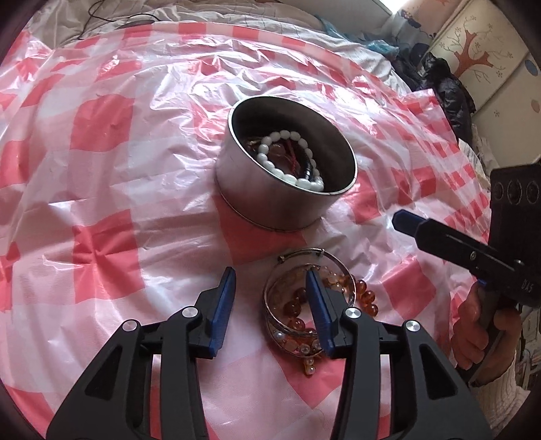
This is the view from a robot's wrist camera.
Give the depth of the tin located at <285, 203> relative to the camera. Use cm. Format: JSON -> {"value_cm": 12.2}
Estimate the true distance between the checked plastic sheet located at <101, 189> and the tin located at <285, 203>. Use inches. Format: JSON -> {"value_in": 4.9}
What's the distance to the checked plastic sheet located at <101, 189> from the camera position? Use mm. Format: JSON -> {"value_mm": 107}
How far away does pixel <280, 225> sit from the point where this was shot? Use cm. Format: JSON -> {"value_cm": 14.3}
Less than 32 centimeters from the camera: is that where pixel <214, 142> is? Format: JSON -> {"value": true}
